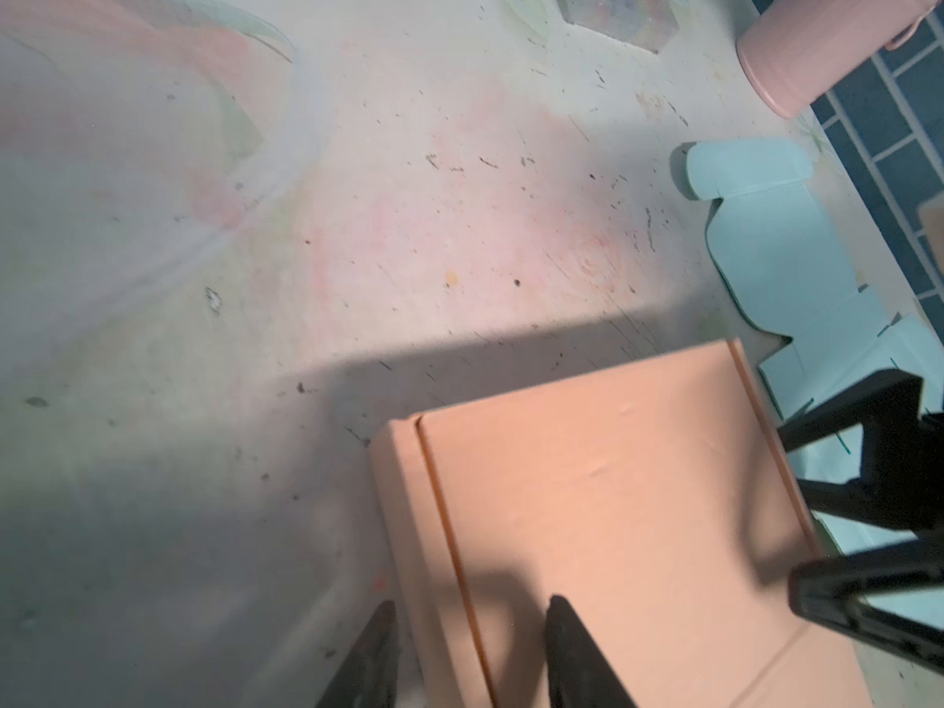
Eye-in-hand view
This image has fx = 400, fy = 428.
Distance of the lid at 592,490 from the gripper fingertips? Tell me briefly. Distance from the fingertips to the lid at 592,490: 2 inches.
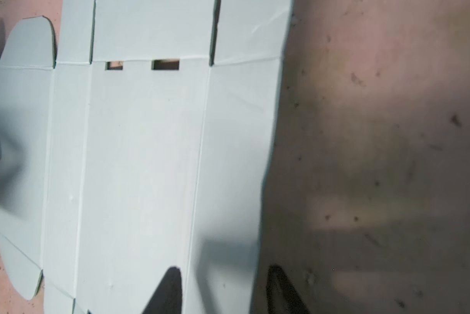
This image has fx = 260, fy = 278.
Distance of the paper at 144,149 from the gripper fingertips? Tell me briefly. Distance from the fingertips to the paper at 144,149: 3 inches.
